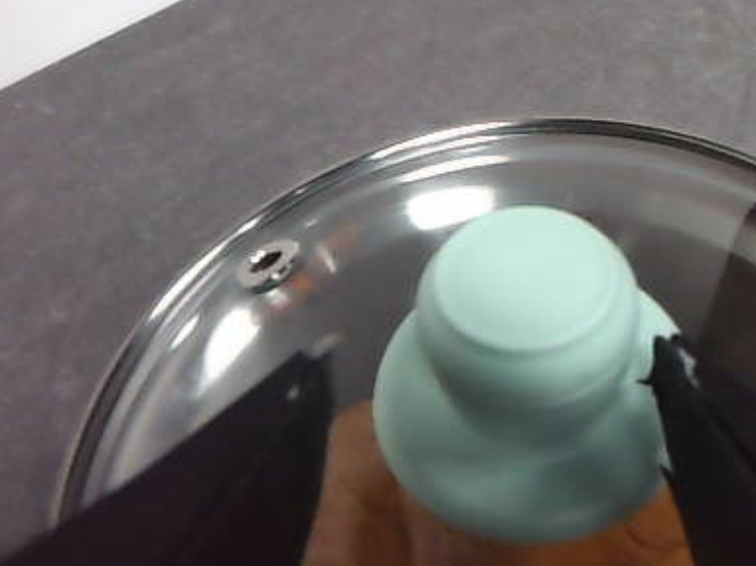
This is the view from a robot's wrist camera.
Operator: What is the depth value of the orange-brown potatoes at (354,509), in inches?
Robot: 6.0 in or so.
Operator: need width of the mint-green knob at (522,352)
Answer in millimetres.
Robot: That'd be about 42 mm.
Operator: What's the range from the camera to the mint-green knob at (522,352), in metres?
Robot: It's 0.115 m away.
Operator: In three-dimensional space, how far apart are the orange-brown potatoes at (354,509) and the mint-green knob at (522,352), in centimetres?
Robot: Roughly 5.8 cm.
